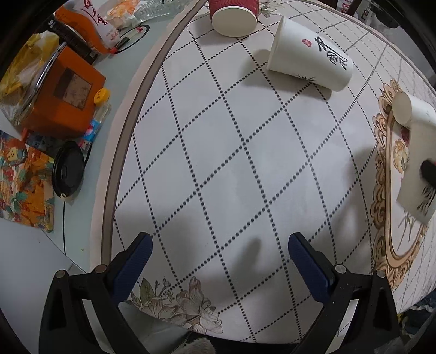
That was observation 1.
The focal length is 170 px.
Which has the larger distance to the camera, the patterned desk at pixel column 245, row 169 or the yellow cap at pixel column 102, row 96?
the yellow cap
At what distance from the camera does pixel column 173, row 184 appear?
~167 millimetres
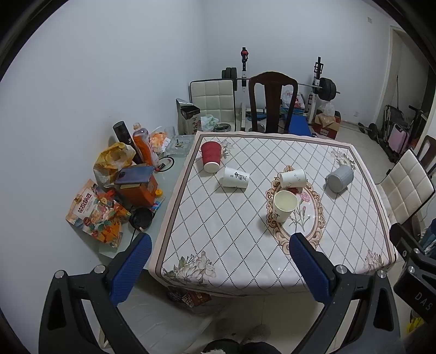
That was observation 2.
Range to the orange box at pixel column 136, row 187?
~504 millimetres
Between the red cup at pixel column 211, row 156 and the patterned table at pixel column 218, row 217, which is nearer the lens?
the patterned table
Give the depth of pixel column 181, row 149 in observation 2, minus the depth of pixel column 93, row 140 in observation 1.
561 millimetres
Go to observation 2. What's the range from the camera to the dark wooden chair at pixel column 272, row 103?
~1241 millimetres
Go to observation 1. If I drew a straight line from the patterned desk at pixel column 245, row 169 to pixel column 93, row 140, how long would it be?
~228 millimetres
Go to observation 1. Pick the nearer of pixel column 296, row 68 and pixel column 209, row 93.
pixel column 296, row 68
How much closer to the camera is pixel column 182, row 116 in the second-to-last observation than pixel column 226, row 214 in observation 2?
375 millimetres
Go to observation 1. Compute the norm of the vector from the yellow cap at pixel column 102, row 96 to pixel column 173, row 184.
~198 millimetres
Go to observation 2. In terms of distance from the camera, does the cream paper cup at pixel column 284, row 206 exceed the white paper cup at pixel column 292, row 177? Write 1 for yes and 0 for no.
0
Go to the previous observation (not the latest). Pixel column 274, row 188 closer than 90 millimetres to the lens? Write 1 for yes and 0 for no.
0
